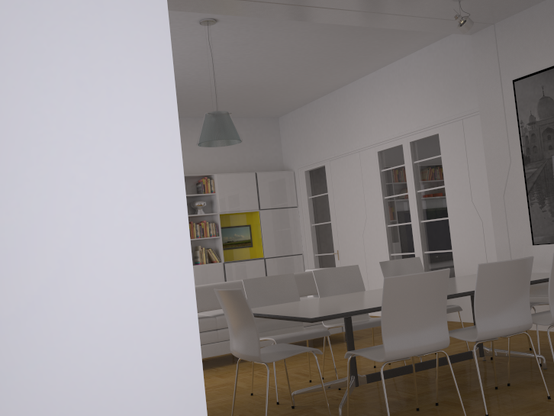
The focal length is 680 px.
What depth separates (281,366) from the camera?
6606 millimetres

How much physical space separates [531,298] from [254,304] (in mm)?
2438

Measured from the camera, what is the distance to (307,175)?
1159 cm

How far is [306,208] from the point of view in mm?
11606

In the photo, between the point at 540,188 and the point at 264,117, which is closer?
the point at 540,188

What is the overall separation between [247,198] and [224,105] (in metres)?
1.63

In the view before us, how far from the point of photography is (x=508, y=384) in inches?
186

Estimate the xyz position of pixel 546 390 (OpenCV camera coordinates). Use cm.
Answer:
(174, 118, 426)

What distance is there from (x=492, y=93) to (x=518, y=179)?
3.33ft

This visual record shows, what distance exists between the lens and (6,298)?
119cm

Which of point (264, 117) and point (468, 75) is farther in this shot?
point (264, 117)

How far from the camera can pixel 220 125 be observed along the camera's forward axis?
6.65 meters

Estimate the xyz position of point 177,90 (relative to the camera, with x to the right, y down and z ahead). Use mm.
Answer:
(-1392, -1650, 9613)

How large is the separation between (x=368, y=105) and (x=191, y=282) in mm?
8709

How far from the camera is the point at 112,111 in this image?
51.2 inches

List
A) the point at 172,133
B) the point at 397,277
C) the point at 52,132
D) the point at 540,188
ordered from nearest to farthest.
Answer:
the point at 52,132
the point at 172,133
the point at 397,277
the point at 540,188

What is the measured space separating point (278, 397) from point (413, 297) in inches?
74.8

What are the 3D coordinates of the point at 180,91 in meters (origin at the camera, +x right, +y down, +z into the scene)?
(-1.36, -1.65, 9.67)

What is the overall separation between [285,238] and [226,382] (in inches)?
225

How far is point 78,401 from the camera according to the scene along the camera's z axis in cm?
122

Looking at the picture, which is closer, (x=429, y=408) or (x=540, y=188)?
(x=429, y=408)

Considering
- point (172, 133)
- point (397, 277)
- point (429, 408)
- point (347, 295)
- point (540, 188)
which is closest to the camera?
point (172, 133)

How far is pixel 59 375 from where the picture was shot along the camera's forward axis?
1214 millimetres
